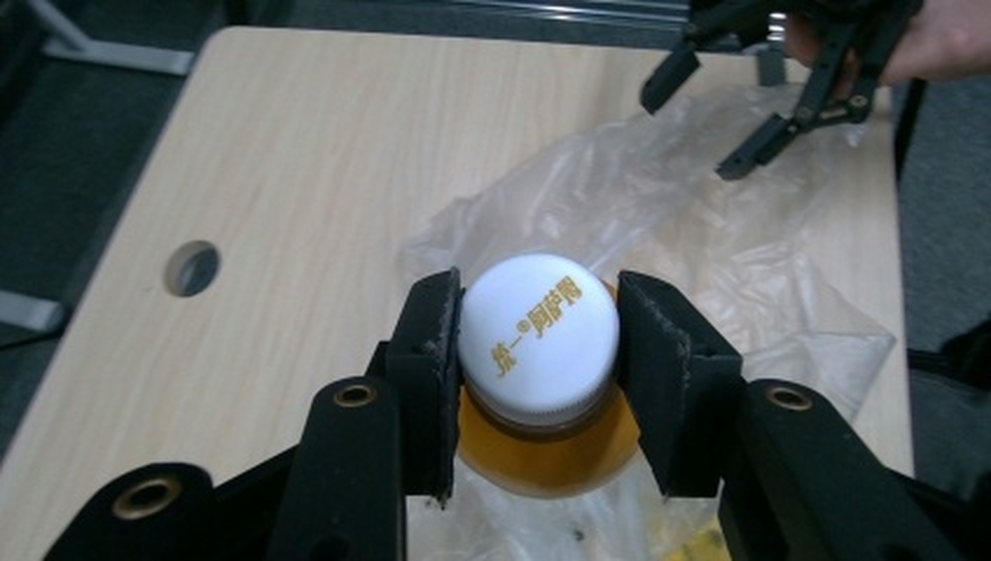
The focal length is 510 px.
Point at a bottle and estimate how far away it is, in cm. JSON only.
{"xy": [545, 417], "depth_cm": 9.0}
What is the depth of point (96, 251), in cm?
127.2
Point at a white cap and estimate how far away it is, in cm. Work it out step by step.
Position in the image: (538, 340)
Endpoints: (538, 255), (538, 426)
Size in pixels = 426 − 255 = 171 px
Actual size ≈ 3.2 cm
Depth = focal length × actual size ÷ size in pixels = 510 × 3.2 ÷ 171 = 9.5 cm
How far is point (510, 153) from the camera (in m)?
0.406
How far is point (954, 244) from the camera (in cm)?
96.9
